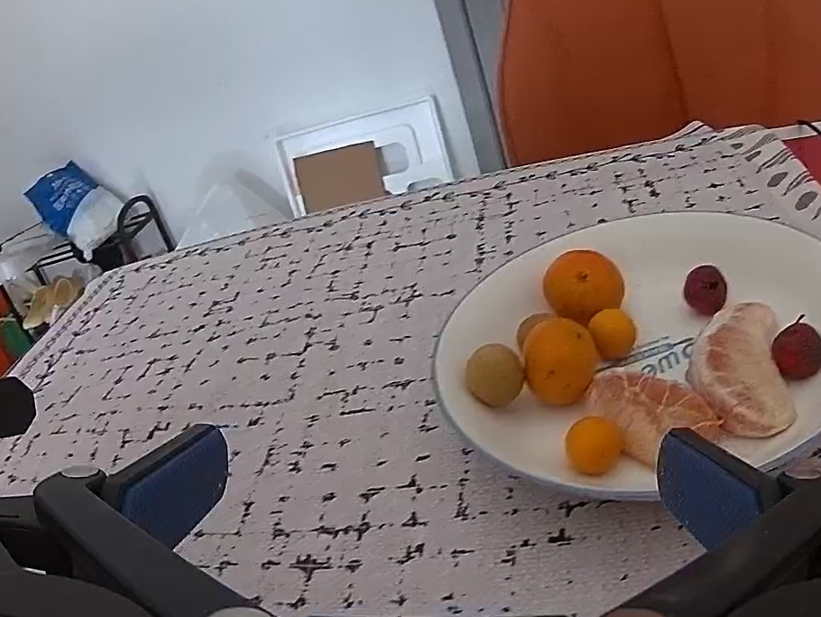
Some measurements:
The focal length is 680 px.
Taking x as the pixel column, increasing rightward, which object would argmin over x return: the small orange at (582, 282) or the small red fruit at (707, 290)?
The small orange
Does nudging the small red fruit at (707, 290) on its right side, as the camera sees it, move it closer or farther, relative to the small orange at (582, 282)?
Closer
